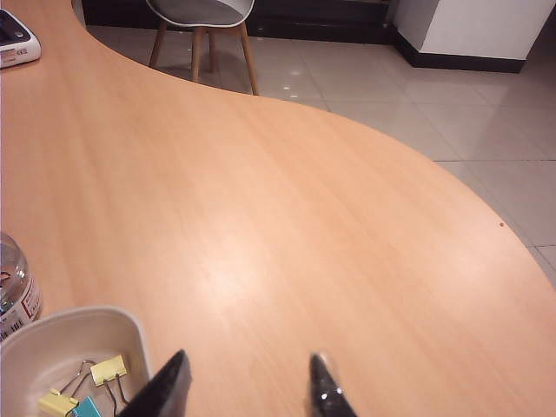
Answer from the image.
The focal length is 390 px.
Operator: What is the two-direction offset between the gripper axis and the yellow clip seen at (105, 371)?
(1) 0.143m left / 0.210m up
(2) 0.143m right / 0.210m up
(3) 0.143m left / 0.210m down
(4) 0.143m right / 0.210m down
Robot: (3) 0.143m left / 0.210m down
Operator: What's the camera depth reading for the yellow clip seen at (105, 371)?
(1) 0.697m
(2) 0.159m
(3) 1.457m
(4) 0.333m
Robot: (4) 0.333m
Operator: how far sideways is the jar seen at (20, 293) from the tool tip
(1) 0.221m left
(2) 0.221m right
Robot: (1) 0.221m left
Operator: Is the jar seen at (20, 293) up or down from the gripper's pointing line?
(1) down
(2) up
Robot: (1) down
